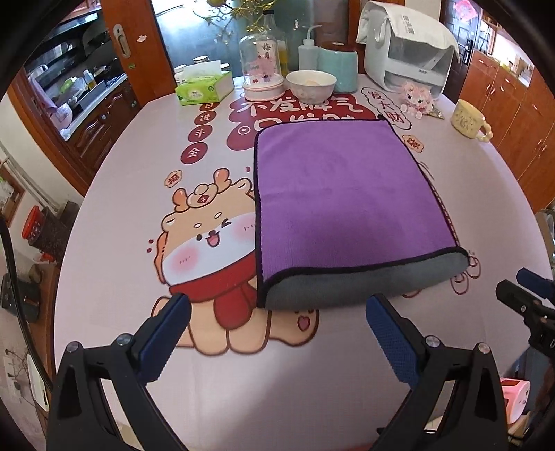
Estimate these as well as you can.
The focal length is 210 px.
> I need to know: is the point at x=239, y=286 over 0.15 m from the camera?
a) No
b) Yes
b)
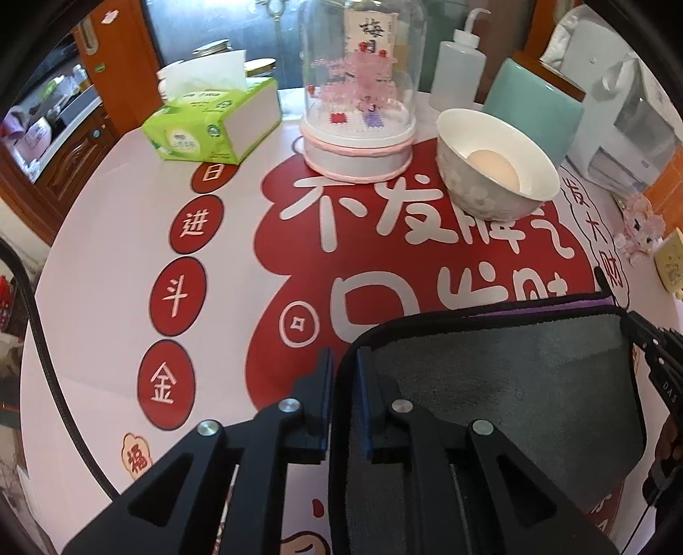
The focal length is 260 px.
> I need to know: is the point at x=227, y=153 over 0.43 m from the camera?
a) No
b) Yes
a)
